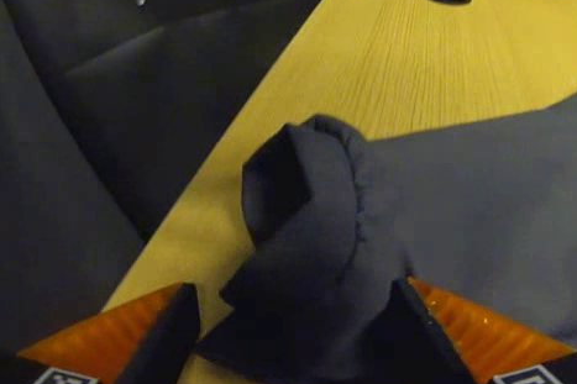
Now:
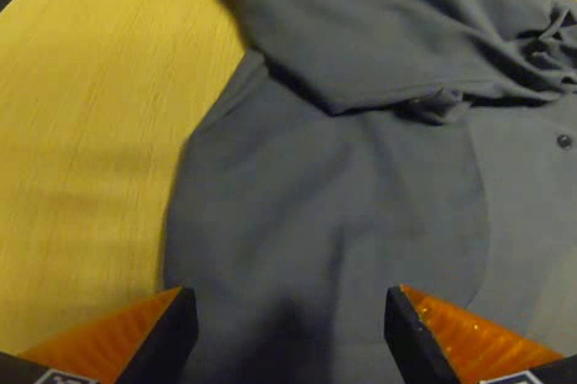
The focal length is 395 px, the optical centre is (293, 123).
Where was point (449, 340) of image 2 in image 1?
on the gripper
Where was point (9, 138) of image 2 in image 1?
out of view
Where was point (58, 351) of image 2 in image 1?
on the gripper
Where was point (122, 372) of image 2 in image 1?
on the gripper
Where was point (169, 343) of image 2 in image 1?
on the gripper
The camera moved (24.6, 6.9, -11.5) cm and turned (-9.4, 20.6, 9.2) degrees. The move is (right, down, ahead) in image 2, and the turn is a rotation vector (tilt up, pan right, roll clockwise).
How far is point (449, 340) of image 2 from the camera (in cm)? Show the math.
In image 1: it moves with the camera, so can't triangulate
Depth: about 9.6 cm
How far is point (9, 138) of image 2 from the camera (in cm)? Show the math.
In image 1: out of view, so can't triangulate
Depth: about 25.0 cm
